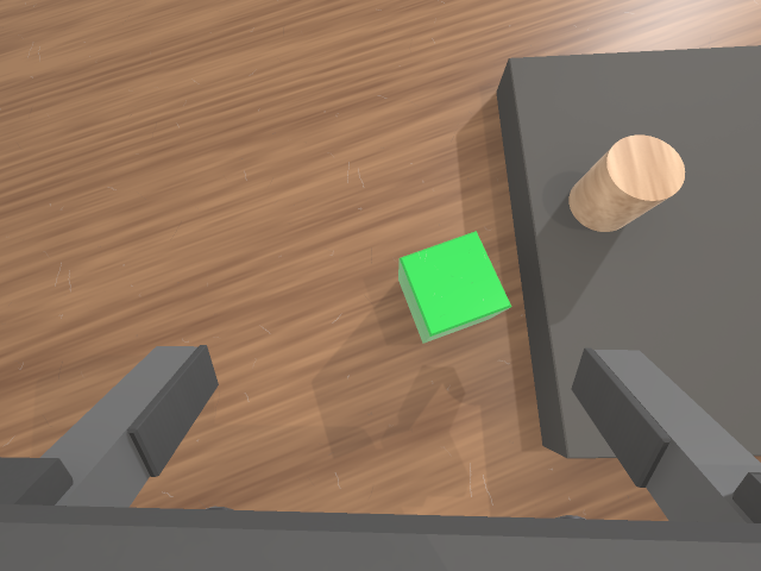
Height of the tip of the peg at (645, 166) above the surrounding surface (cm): 2.7
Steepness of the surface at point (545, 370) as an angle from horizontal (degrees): 90
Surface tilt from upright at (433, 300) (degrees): 90
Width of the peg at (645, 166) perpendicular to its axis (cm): 2.7
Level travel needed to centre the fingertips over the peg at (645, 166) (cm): 11.4
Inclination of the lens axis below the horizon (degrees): 75
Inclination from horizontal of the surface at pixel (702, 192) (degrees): 0
